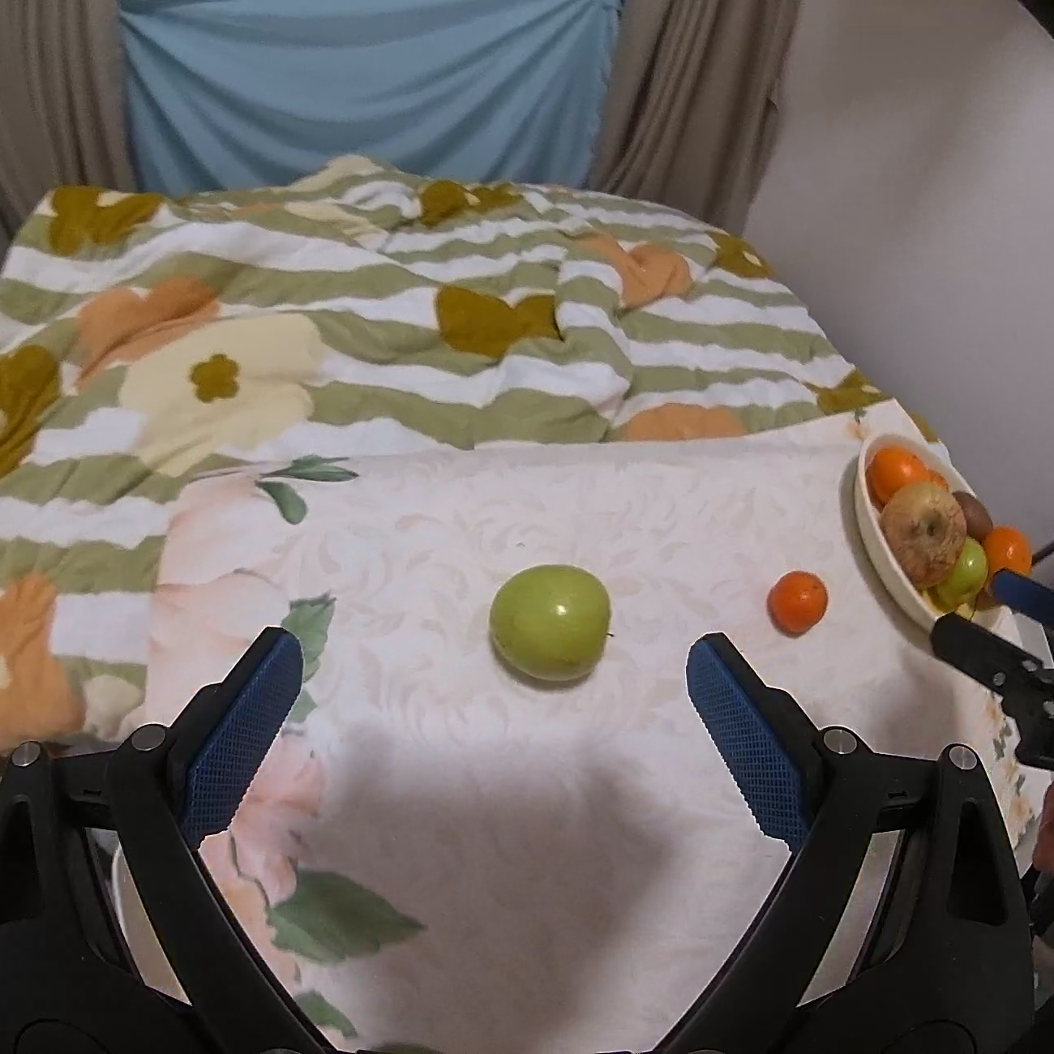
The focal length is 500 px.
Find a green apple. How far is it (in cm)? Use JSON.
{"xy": [551, 613], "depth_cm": 20.2}
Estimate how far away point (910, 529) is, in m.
0.246
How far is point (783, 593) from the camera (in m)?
0.250
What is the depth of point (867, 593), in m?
0.277
